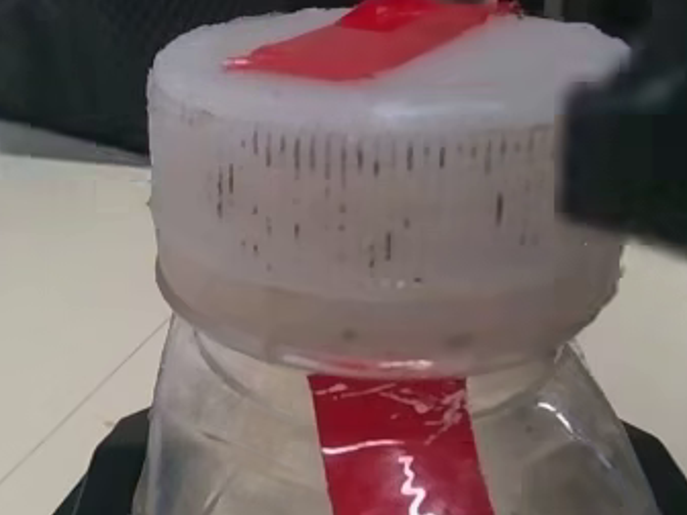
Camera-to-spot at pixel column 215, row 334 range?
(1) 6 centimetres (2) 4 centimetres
1
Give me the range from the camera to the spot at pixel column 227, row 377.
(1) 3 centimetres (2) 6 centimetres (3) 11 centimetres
2
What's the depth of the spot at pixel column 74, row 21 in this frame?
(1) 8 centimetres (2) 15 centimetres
1
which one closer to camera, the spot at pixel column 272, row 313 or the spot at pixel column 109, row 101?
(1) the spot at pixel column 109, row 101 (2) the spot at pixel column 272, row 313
2
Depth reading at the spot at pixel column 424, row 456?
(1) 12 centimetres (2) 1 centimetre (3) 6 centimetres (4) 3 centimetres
3
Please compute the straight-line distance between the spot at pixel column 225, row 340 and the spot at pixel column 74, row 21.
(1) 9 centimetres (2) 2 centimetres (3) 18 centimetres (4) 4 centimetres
4
